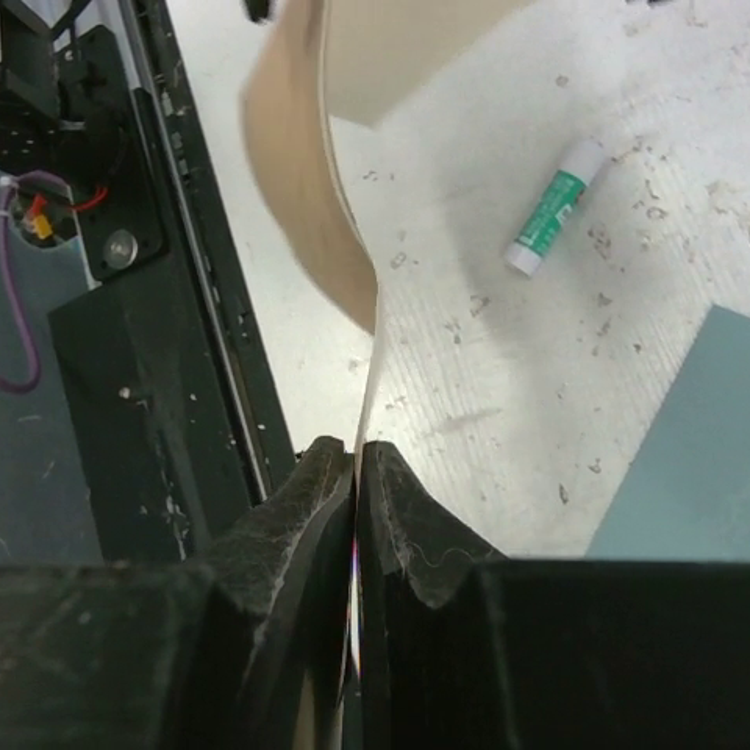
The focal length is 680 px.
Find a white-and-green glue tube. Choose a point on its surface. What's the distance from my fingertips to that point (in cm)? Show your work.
Where the fingertips would meet: at (351, 457), depth ≈ 14.9 cm
White-and-green glue tube: at (583, 160), depth ≈ 38.6 cm
Forward = object depth - fingertip depth = 38.6 - 14.9 = 23.7 cm
Right of the fingertips ≈ 12.8 cm
Down from the fingertips ≈ -14.0 cm
Distance = sqrt(forward^2 + right^2 + down^2) = sqrt(23.7^2 + 12.8^2 + (-14.0)^2) = 30.4 cm
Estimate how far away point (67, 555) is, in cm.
51.1
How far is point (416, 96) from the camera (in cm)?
44.0
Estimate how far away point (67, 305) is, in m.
0.529
